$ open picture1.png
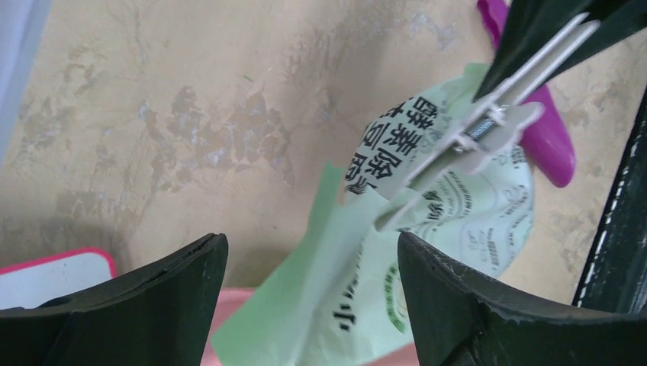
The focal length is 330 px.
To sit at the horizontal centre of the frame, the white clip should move left.
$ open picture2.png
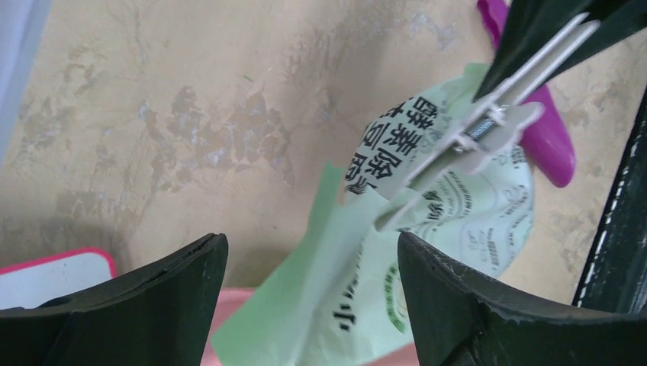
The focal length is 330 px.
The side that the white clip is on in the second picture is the right.
